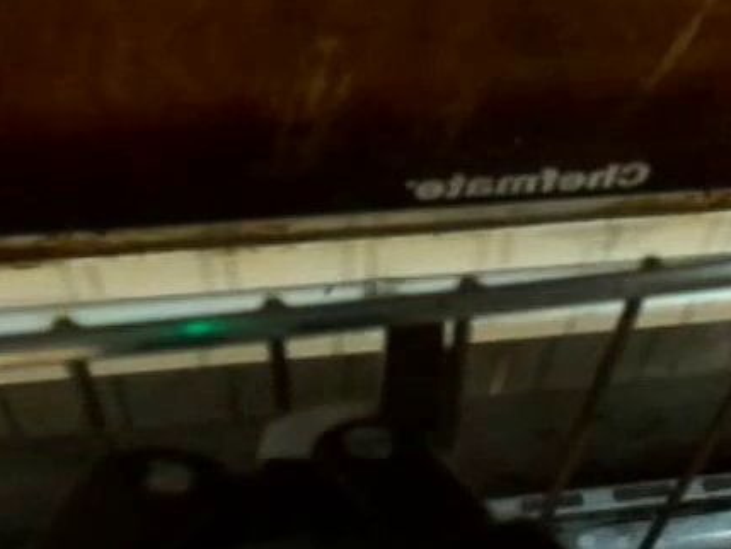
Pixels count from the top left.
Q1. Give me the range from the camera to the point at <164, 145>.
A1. The point at <164, 145> has a depth from the camera of 8.5 in.

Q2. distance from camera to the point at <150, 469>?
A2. Along the camera's viewing axis, the point at <150, 469> is 4.6 in out.

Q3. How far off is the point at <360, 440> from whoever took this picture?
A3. The camera is separated from the point at <360, 440> by 4.8 in.

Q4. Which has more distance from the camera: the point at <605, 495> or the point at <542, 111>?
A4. In terms of distance to the camera, between the point at <542, 111> and the point at <605, 495> the larger belongs to the point at <605, 495>.

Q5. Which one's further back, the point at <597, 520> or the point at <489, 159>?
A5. In terms of distance to the camera, between the point at <597, 520> and the point at <489, 159> the larger belongs to the point at <597, 520>.

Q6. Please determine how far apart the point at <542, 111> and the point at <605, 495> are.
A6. The direct distance between the point at <542, 111> and the point at <605, 495> works out to 5.2 in.

